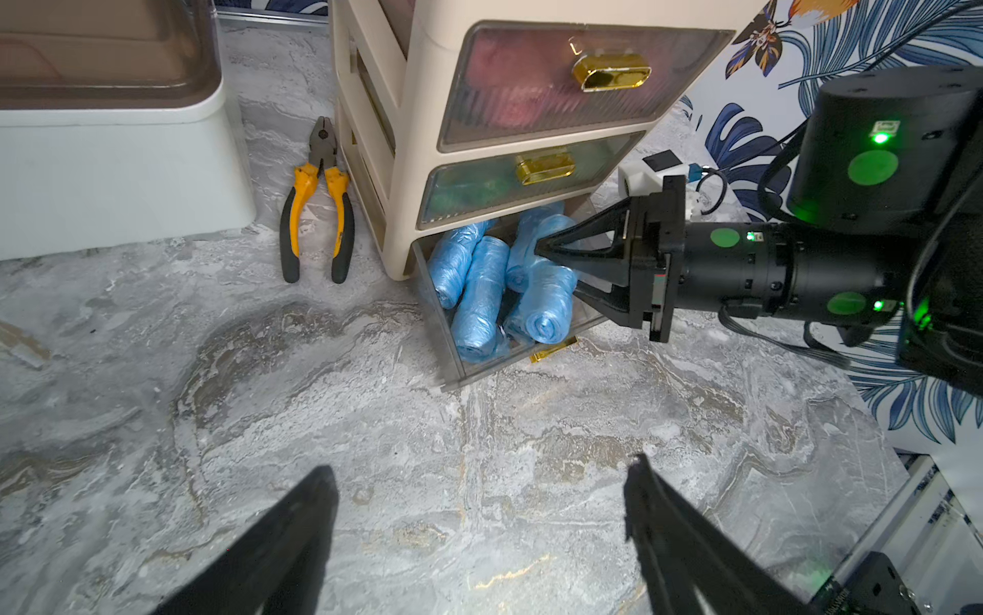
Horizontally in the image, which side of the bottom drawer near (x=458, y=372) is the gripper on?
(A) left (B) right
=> (B) right
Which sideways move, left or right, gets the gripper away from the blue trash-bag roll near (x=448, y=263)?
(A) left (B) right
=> (B) right
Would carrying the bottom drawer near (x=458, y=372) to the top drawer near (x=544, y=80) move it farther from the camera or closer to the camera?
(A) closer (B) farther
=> (A) closer
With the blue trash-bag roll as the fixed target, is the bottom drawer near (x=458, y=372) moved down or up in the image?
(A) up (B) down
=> (A) up
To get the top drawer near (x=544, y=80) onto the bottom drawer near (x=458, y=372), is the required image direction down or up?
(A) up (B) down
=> (B) down
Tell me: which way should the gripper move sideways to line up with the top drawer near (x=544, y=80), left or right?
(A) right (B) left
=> (A) right
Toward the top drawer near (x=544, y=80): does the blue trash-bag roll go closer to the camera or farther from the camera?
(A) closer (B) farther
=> (A) closer
